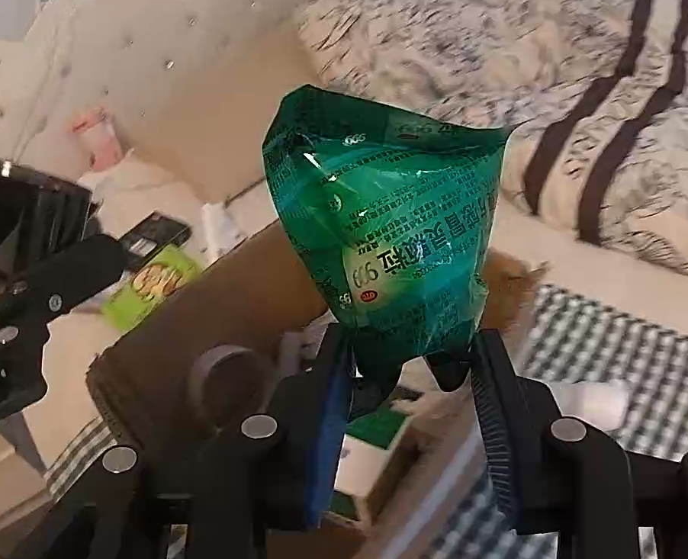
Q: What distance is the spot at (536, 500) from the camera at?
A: About 63 millimeters.
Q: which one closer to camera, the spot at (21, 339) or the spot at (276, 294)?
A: The spot at (21, 339).
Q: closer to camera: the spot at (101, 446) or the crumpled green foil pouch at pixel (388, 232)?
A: The crumpled green foil pouch at pixel (388, 232).
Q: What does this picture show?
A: A black gripper holds a shiny green packet with Chinese writing above an open cardboard box, with patterned bedding and checked fabric nearby.
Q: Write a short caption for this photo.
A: A robotic gripper lifts a green packet over an open cardboard box.
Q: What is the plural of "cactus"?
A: The plural of "cactus" is "cacti" or "cactuses".
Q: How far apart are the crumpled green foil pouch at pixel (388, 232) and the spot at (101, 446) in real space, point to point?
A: About 473 millimeters.
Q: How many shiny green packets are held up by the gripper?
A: Just one
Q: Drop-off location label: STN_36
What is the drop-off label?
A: The drop-off label is STN_36.
